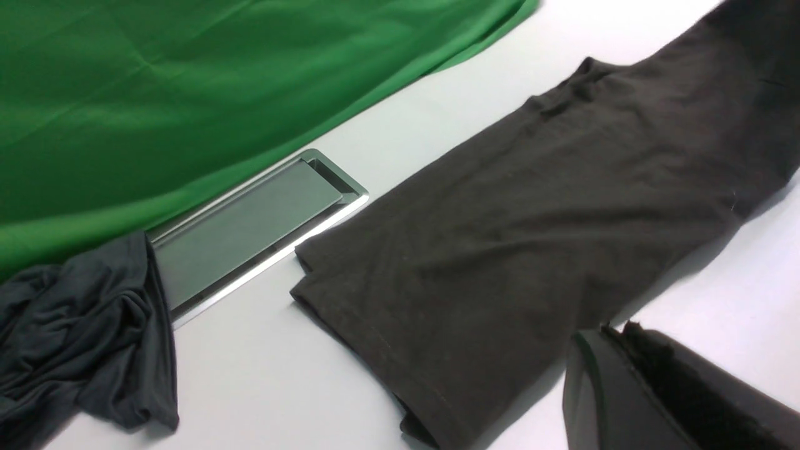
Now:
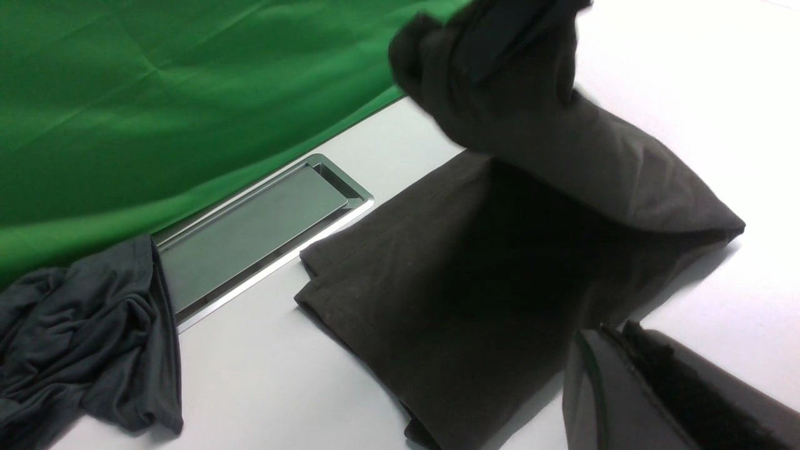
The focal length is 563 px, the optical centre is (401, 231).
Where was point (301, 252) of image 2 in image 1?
[296, 248]
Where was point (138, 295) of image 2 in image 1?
[133, 292]
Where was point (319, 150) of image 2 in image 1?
[313, 145]
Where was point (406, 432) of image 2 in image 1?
[401, 426]
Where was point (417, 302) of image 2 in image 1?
[412, 296]
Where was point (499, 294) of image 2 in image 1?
[495, 287]
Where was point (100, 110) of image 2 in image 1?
[92, 106]
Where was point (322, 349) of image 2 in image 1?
[317, 343]
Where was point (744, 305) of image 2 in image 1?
[739, 296]
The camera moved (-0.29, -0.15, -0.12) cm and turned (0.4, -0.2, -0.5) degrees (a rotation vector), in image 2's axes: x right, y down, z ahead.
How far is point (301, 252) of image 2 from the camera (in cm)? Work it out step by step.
Match in image 1: (296, 248)
Lens distortion: small
Without the rotation = (296, 248) rotated by (-0.4, 0.2, 0.5) degrees = (298, 251)
Shift in x = 298 − 301 = -3 px, too small to triangulate
Depth by eye ≈ 54.7 cm
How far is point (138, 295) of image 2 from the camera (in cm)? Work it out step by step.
Match in image 1: (133, 292)
Lens distortion: small
Without the rotation = (133, 292) rotated by (-0.4, 0.2, 0.5) degrees = (135, 294)
Shift in x = 135 − 138 = -3 px, too small to triangulate
Depth by eye ≈ 49.5 cm
